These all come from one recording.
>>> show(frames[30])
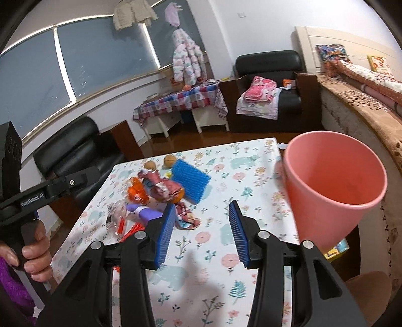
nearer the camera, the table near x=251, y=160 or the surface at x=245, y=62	table near x=251, y=160
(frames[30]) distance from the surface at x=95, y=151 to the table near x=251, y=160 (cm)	148.5
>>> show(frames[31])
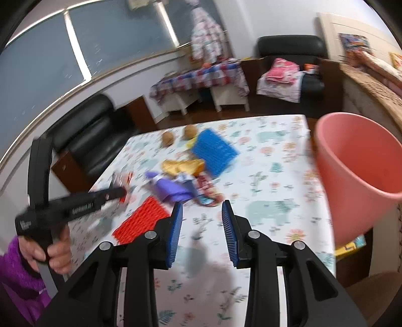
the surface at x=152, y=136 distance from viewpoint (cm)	44.1
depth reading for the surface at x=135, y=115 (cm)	106.1
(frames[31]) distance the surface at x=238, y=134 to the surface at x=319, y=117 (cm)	122.3
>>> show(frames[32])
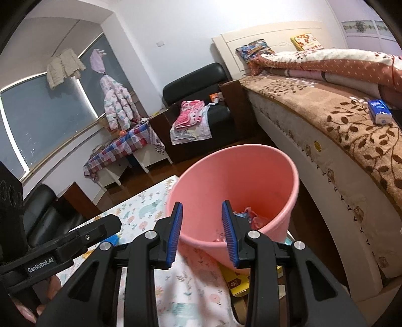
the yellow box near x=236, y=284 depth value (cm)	28.2
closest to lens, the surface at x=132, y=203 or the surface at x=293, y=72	surface at x=132, y=203
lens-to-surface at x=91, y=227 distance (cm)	10.2
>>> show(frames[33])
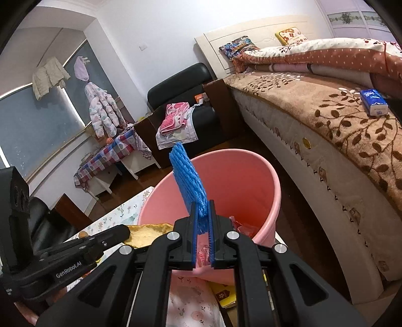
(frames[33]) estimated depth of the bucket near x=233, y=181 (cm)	30.5
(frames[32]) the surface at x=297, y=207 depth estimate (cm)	62.4
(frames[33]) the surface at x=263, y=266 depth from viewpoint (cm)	6.3
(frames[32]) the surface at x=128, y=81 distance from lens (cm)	177.9
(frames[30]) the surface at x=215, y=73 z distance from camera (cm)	178.1
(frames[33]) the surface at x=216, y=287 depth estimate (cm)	28.1
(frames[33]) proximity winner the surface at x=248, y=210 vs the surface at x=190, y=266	surface at x=190, y=266
